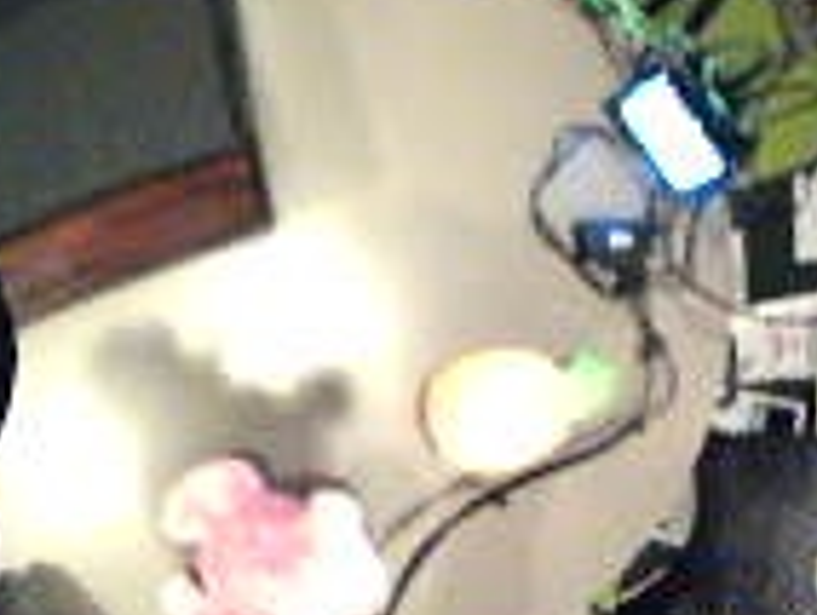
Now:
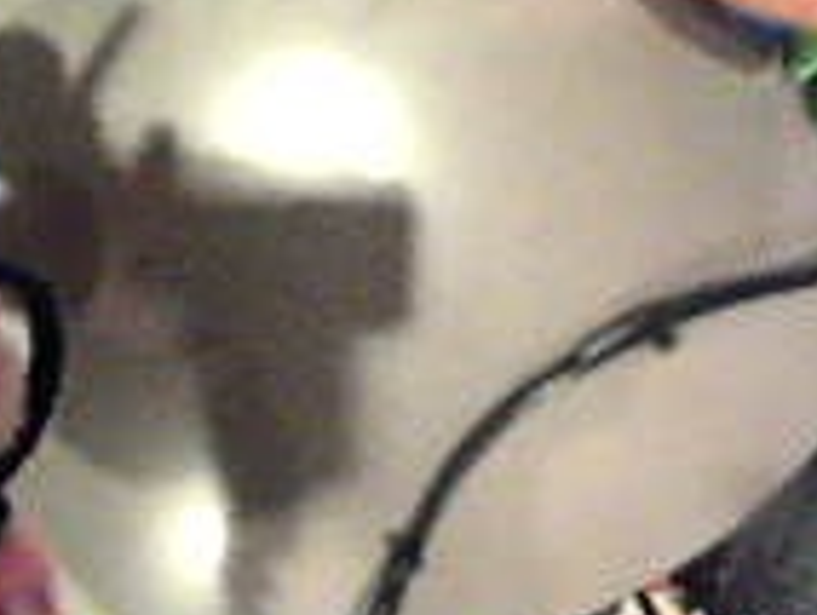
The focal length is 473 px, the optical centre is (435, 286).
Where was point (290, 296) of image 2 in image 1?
hidden
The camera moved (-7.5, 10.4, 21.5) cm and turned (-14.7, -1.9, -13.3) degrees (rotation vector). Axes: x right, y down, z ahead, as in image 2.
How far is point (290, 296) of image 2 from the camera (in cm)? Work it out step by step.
In image 1: hidden, so can't triangulate
Depth ≈ 12.2 cm
